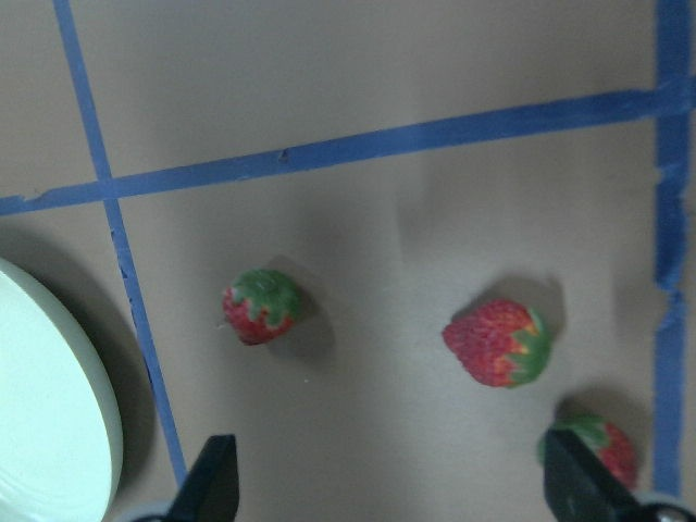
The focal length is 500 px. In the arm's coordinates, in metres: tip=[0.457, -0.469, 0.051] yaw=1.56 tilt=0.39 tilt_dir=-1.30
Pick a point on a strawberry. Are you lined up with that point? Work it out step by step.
Strawberry: pixel (501, 342)
Going straight down, the gripper lands at: (427, 375)
Error right in the picture ≈ 0.032 m
Error up in the picture ≈ 0.027 m
Picture right, in the arm's axes = (cos(yaw), sin(yaw)) = (cos(1.56), sin(1.56)) = (0.011, 1.000)
Picture up, in the arm's axes = (-sin(yaw), cos(yaw)) = (-1.000, 0.011)
Move = error right * picture right + error up * picture up = 0.032 * (0.011, 1.000) + 0.027 * (-1.000, 0.011) = (-0.027, 0.032) m
Target = tip + move = (0.457, -0.469) + (-0.027, 0.032) = (0.430, -0.437) m
Length of the move = sqrt((-0.027)^2 + 0.032^2) = 0.042 m
Lined up (within 0.02 m)? 0.042 >= 0.02, so no
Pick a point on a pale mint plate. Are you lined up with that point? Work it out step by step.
Pale mint plate: pixel (61, 435)
Going straight down, the gripper lands at: (427, 375)
Error right in the picture ≈ -0.221 m
Error up in the picture ≈ -0.069 m
Picture right, in the arm's axes = (cos(yaw), sin(yaw)) = (cos(1.56), sin(1.56)) = (0.011, 1.000)
Picture up, in the arm's axes = (-sin(yaw), cos(yaw)) = (-1.000, 0.011)
Move = error right * picture right + error up * picture up = -0.221 * (0.011, 1.000) + (-0.069) * (-1.000, 0.011) = (0.067, -0.222) m
Target = tip + move = (0.457, -0.469) + (0.067, -0.222) = (0.524, -0.691) m
Length of the move = sqrt(0.067^2 + (-0.222)^2) = 0.232 m
Lined up (within 0.02 m)? 0.232 >= 0.02, so no
